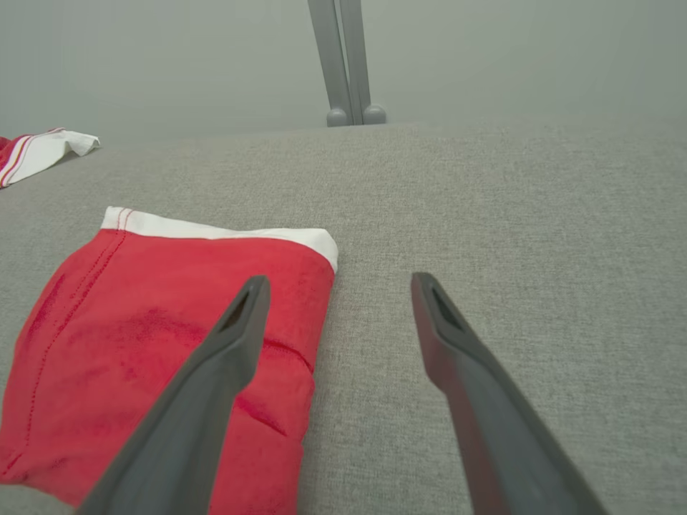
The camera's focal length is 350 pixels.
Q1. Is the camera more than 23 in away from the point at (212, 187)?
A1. no

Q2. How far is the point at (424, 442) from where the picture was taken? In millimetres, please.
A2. 162 mm

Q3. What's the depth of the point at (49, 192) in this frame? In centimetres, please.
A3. 36.5 cm

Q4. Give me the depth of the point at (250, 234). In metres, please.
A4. 0.202 m

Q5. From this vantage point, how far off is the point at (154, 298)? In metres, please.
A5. 0.177 m

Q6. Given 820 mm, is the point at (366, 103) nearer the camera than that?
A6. yes

